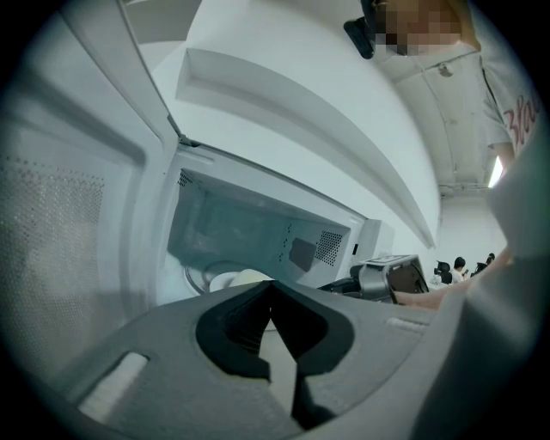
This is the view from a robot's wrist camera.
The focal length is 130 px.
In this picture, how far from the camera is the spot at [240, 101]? 17.5 inches.
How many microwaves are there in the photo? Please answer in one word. One
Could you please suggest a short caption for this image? Gripper at an open microwave
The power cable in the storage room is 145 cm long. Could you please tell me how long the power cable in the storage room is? The power cable in the storage room is 145 cm long.
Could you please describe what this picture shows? A wide-angle view from a grey and black gripper shows an open white microwave with something pale inside, while a person in a light top stands on the right in a white room.
